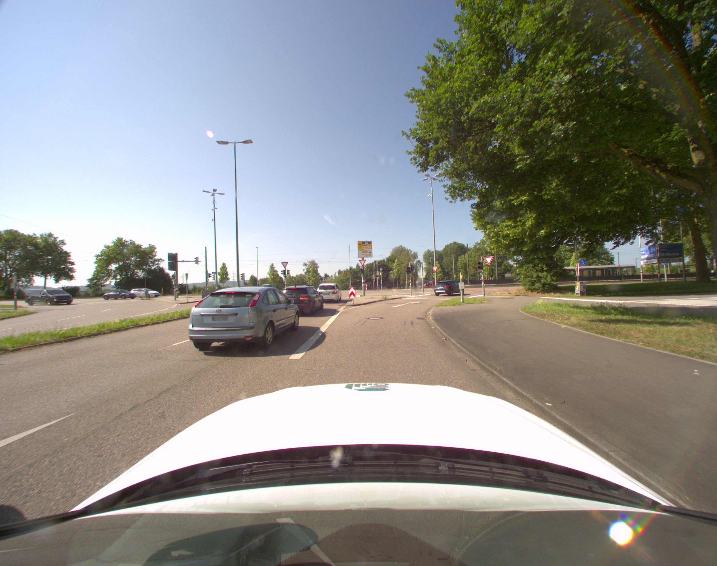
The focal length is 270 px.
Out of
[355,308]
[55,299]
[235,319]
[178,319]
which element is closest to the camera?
[235,319]

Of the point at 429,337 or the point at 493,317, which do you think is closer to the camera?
the point at 429,337

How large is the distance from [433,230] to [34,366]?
106ft

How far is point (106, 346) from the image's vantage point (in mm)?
6896

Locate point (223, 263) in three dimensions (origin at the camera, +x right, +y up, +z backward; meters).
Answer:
(-37.26, 4.78, -71.27)

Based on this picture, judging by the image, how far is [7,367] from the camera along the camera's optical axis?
508 centimetres

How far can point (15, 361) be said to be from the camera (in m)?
5.52

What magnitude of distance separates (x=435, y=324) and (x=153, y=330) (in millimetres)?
9650

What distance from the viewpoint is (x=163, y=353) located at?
6.04 meters

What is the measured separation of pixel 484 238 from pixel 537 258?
17.2ft

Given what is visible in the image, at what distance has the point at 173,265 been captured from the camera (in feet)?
123

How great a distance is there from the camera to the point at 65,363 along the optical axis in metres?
5.31

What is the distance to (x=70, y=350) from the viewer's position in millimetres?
6520

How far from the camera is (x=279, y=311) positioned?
7240 millimetres

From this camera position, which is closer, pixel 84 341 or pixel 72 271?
pixel 84 341

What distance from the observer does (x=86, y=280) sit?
64939 mm

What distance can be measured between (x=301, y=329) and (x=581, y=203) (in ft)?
38.0

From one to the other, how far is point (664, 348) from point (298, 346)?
7111mm

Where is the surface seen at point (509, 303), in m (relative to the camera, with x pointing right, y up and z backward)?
(8.76, -1.32, -16.06)

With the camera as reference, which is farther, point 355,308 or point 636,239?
point 636,239

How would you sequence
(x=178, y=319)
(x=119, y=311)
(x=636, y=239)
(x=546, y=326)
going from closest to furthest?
(x=546, y=326)
(x=178, y=319)
(x=119, y=311)
(x=636, y=239)

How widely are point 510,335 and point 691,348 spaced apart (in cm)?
281

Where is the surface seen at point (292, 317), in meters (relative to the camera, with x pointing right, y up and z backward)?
(-2.25, -1.13, -8.52)
